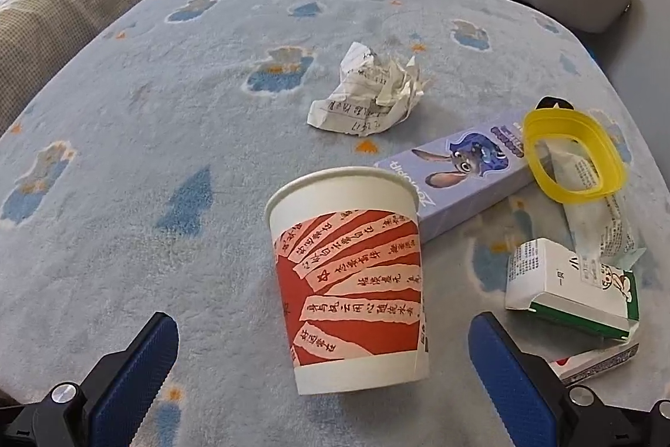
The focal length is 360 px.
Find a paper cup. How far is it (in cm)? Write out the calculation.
Position in the image: (351, 276)
Edge pixels: (336, 168), (366, 389)
Size in pixels = √((366 - 336)² + (389 - 168)²) = 223 px
True size ≈ 8.1 cm
Depth = focal length × true size / size in pixels = 360 × 8.1 / 223 = 13.1 cm
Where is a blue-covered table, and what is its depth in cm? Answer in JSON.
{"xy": [115, 153], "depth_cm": 23.4}
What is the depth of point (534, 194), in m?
0.230
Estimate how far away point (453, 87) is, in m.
0.297
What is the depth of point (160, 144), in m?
0.240
